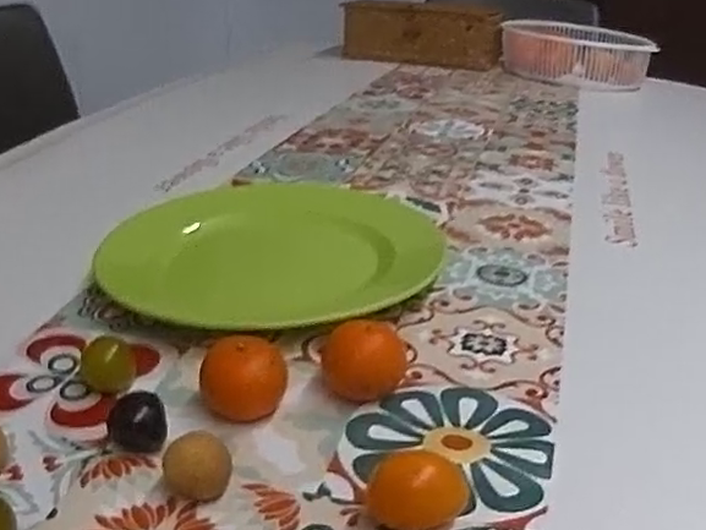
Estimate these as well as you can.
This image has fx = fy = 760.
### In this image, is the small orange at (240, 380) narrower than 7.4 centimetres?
Yes

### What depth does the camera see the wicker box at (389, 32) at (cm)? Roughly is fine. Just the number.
118

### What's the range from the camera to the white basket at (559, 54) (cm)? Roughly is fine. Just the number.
108

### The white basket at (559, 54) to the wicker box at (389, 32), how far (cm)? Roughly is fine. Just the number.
29

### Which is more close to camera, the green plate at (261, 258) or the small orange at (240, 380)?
small orange

